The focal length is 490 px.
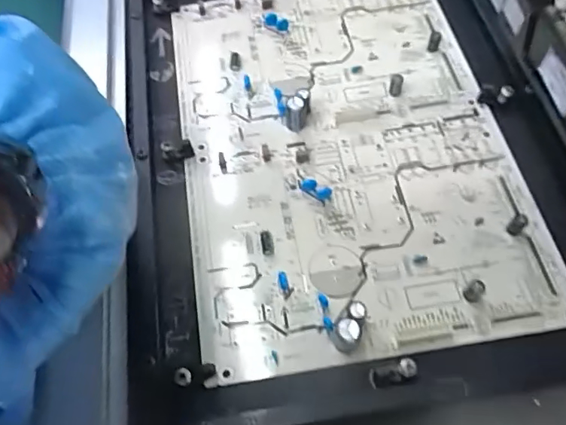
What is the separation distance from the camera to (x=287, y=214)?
292 millimetres

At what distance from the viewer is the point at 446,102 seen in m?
0.33

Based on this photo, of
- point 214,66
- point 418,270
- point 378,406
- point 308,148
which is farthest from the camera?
point 214,66

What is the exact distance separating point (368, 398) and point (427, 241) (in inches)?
3.70

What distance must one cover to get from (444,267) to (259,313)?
10.4 centimetres

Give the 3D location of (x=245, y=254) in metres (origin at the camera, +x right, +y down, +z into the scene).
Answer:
(-0.022, 0.024, 0.280)

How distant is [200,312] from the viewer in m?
0.27

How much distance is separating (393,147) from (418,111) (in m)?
0.03

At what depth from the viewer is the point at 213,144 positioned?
12.50 inches

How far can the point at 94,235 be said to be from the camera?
0.14 meters

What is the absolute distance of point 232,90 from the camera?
1.123ft

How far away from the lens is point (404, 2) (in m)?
0.38

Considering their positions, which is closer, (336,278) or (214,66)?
(336,278)

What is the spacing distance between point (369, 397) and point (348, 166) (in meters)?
0.14

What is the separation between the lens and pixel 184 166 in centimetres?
31.2

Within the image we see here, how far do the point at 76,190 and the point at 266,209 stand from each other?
6.36 inches

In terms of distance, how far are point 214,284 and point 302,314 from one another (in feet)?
0.17

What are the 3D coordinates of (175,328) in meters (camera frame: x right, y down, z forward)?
(-0.058, 0.062, 0.262)

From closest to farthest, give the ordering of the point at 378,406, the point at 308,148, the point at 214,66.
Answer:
the point at 378,406 < the point at 308,148 < the point at 214,66

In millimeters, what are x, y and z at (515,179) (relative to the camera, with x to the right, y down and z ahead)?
(138, -19, 299)

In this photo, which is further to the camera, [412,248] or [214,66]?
[214,66]

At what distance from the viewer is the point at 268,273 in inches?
10.79

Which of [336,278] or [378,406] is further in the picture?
[336,278]
